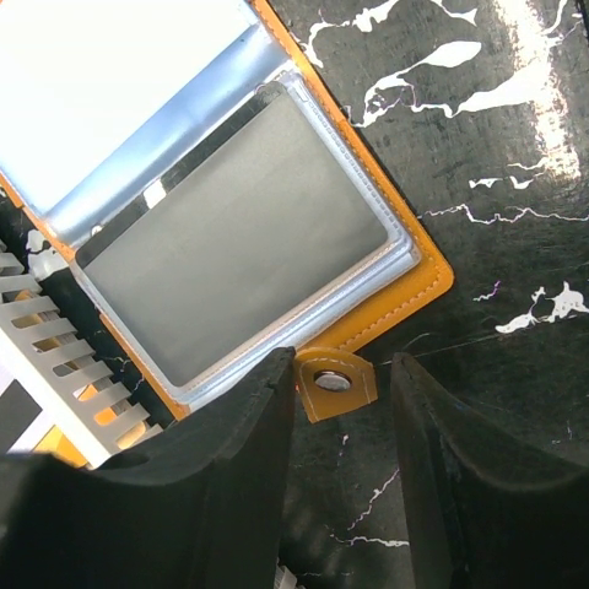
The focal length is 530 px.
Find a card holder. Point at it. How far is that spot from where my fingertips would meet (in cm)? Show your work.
Where the fingertips would meet: pixel (340, 362), depth ~ 14.9 cm
Card holder: pixel (165, 138), depth ~ 15.7 cm
Ahead = object depth - fingertip depth = 15.7 - 14.9 = 0.8 cm
Right of the fingertips ~ -5.2 cm
Down from the fingertips ~ -6.6 cm
Distance = sqrt(ahead**2 + right**2 + down**2) = sqrt(0.8**2 + (-5.2)**2 + (-6.6)**2) = 8.4 cm
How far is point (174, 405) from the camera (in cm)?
17.7
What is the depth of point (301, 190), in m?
0.15
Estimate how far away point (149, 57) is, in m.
0.15
